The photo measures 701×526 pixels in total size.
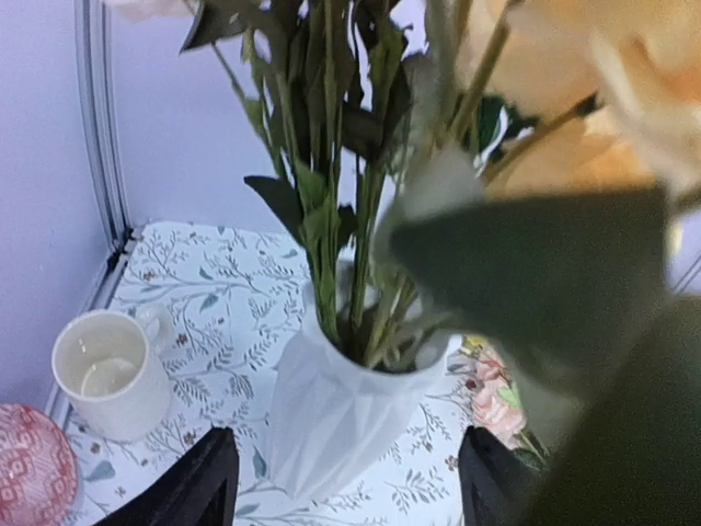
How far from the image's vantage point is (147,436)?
0.291 meters

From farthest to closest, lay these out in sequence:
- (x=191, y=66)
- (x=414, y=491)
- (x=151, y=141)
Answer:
(x=151, y=141) > (x=191, y=66) > (x=414, y=491)

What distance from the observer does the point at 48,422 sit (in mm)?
229

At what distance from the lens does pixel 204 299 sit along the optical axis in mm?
422

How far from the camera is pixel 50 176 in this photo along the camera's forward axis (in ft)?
1.013

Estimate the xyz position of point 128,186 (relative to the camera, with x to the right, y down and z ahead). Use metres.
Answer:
(-0.305, -0.100, 0.454)

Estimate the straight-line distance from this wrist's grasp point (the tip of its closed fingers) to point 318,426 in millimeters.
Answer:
83

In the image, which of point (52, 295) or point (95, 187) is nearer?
point (52, 295)

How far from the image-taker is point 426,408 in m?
0.385

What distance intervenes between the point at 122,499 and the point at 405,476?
27.0cm

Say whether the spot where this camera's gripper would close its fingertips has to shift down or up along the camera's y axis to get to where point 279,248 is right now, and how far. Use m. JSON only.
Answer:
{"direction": "up", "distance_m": 0.066}

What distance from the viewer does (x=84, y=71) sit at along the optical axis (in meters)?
0.310

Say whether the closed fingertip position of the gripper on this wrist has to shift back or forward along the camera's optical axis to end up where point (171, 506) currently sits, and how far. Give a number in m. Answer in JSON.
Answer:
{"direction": "back", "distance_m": 0.038}

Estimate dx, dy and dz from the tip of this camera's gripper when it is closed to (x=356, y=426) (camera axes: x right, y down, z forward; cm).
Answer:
(0.4, 2.5, 6.5)

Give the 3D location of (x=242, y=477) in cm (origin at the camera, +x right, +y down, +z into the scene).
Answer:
(-9.5, 19.8, 29.0)

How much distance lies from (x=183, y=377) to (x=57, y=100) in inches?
12.83

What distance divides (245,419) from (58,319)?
10.33 inches

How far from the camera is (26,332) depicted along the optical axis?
0.287m

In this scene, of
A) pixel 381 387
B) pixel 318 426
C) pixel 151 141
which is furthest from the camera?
pixel 151 141

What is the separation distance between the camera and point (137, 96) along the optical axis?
36.9 centimetres

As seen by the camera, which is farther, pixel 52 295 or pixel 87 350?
pixel 52 295

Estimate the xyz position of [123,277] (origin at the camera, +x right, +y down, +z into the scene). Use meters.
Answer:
(-0.280, 0.024, 0.411)

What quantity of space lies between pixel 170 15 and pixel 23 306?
1.117ft

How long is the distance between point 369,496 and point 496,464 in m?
0.291

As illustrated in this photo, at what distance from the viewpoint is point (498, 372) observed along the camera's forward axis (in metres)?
0.390

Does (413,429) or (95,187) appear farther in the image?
(95,187)

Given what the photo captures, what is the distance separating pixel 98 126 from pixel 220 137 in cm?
15.9
